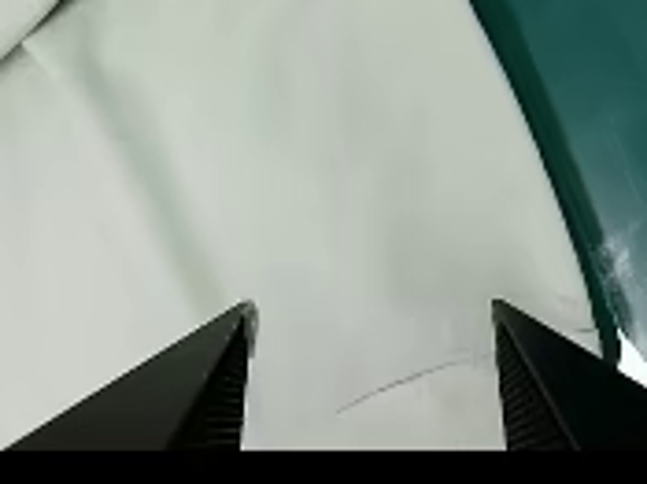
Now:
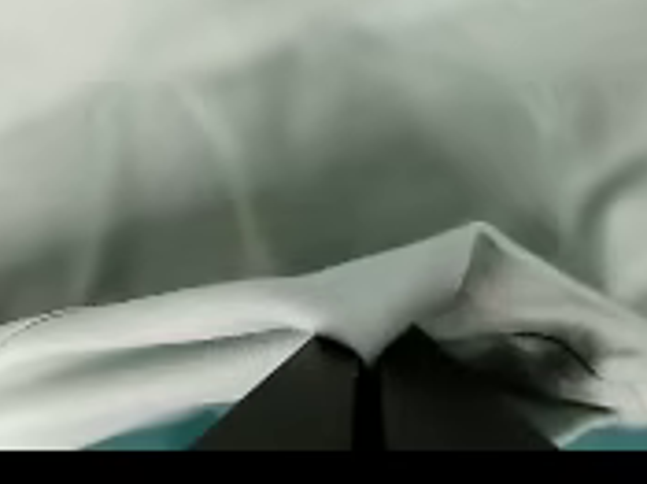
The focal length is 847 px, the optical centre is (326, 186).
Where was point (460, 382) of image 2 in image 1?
on the gripper
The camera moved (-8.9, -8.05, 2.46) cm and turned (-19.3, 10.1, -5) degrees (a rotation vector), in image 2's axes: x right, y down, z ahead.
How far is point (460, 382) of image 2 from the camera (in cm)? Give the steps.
In image 1: it moves with the camera, so can't triangulate
Depth by eye ~ 14.9 cm
